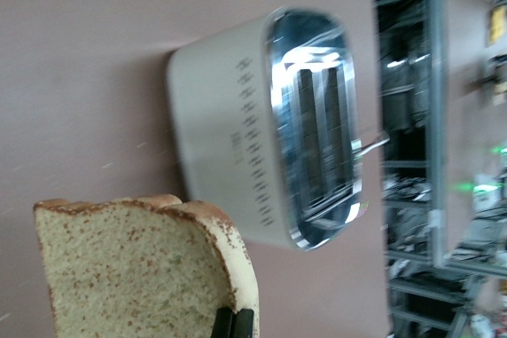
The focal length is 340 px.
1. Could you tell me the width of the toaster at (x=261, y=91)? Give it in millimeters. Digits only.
220
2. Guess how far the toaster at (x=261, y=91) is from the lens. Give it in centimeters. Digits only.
31.6
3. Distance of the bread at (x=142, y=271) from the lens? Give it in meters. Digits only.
0.175
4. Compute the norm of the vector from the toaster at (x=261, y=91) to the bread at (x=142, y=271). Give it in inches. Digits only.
8.1
